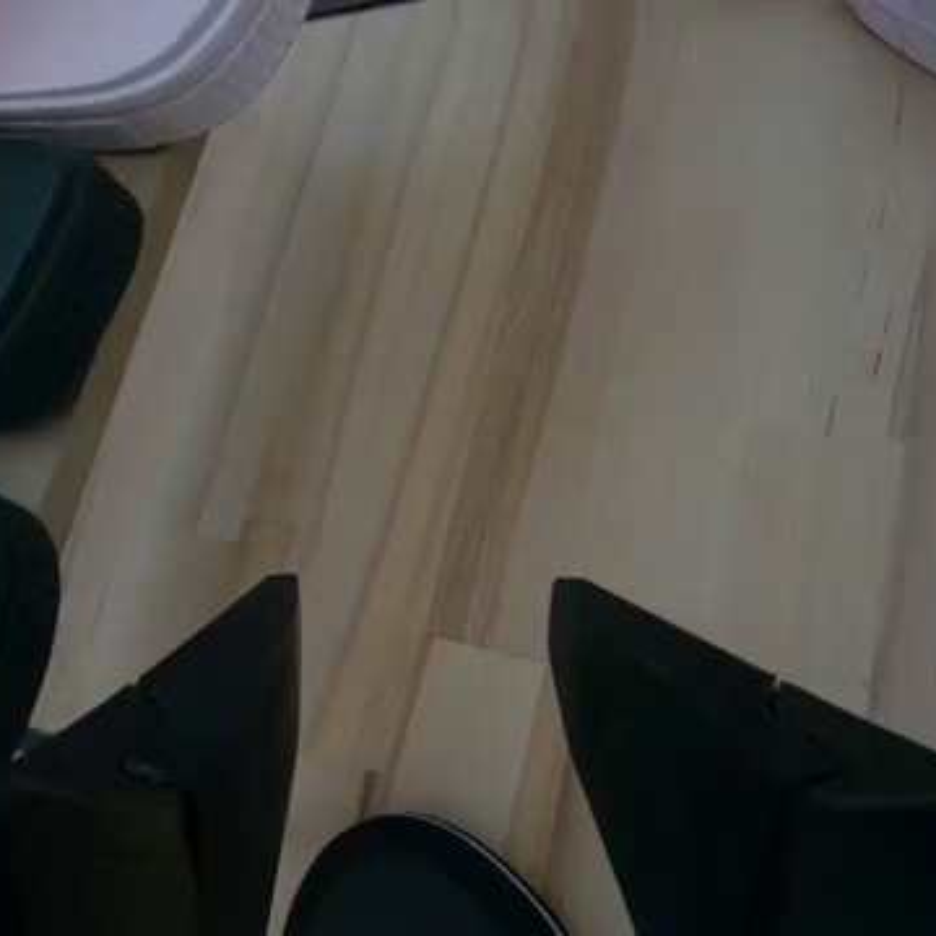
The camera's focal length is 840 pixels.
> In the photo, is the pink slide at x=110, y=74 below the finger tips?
No
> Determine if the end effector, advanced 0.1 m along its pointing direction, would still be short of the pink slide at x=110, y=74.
Yes
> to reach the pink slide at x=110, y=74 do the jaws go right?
No
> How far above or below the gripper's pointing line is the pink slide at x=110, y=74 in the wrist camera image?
Up 0.080 m
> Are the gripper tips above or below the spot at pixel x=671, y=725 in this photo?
Above
